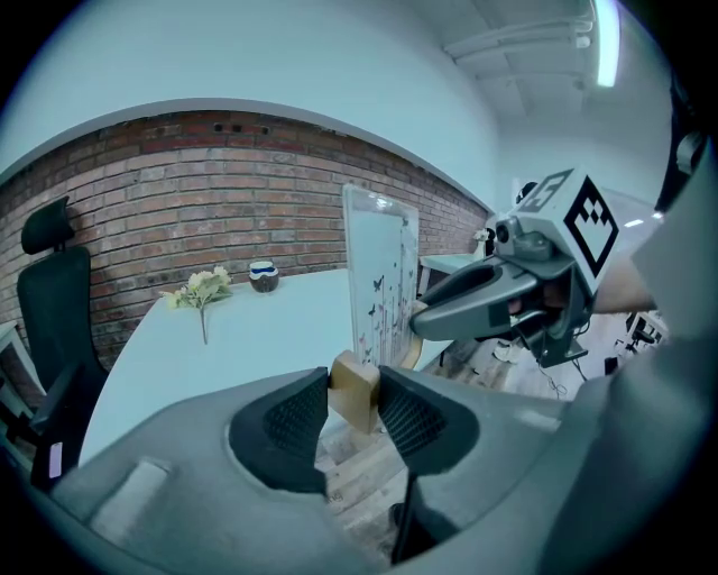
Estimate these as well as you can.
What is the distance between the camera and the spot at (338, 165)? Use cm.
About 74 cm.
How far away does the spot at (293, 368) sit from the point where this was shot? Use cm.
About 26 cm.
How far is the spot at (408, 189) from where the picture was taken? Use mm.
About 1066 mm.
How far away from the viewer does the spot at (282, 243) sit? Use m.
About 0.73 m.
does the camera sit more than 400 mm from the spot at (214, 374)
No.
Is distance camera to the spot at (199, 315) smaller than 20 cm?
No.
